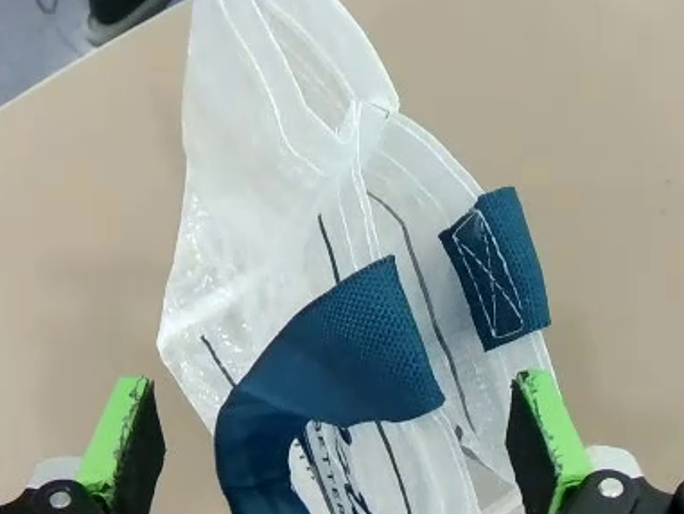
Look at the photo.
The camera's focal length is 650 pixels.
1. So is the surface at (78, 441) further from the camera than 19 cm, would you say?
yes
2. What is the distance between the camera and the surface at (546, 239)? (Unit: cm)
about 45.8 cm
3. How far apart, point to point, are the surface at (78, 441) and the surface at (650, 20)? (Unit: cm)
about 55.5 cm
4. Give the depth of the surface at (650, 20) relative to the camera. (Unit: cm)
about 49.5 cm
